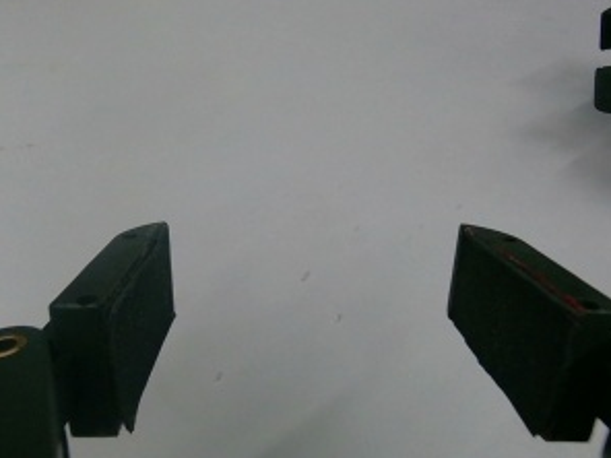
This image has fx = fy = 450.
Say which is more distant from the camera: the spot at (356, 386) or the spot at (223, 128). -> The spot at (223, 128).
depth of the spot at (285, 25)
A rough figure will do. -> ~12 inches.
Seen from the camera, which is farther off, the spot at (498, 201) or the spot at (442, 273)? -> The spot at (498, 201).
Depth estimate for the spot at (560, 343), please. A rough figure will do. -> ~3 inches.
